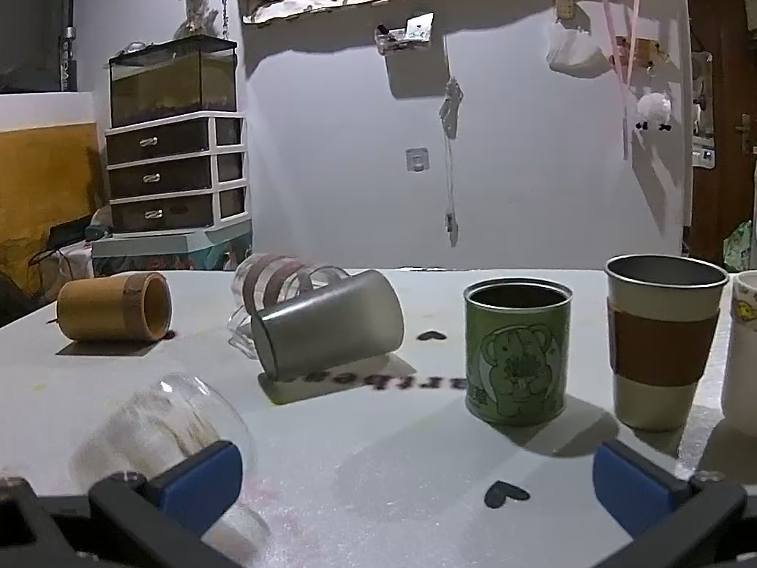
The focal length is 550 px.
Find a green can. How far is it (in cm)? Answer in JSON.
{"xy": [517, 352], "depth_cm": 33.7}
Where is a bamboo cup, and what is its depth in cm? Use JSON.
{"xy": [115, 308], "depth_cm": 49.3}
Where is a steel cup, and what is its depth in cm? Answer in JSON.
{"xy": [328, 330], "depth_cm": 42.3}
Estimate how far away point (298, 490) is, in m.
0.29
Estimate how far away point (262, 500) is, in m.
0.28
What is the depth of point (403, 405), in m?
0.39
